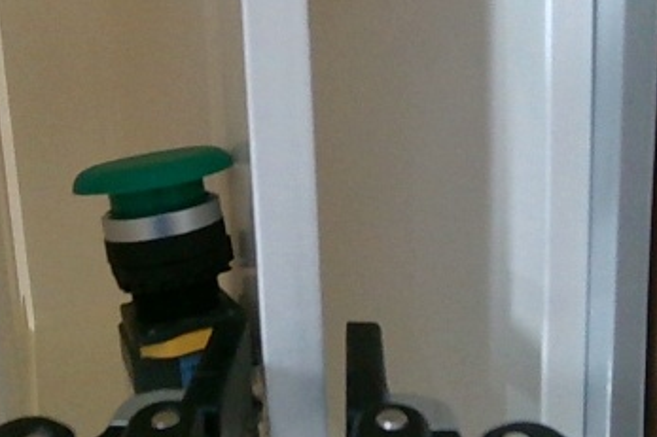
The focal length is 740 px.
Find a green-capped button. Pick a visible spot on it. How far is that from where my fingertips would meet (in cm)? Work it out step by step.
Where the fingertips would meet: pixel (293, 391), depth ≈ 16.4 cm
Green-capped button: pixel (158, 182), depth ≈ 17.6 cm
Forward = object depth - fingertip depth = 17.6 - 16.4 = 1.2 cm
Right of the fingertips ≈ -3.3 cm
Down from the fingertips ≈ -4.6 cm
Total distance = sqrt(forward^2 + right^2 + down^2) = sqrt(1.2^2 + (-3.3)^2 + (-4.6)^2) = 5.8 cm
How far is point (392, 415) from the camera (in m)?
0.119
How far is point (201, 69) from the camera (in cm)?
19.4
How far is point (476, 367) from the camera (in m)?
0.210
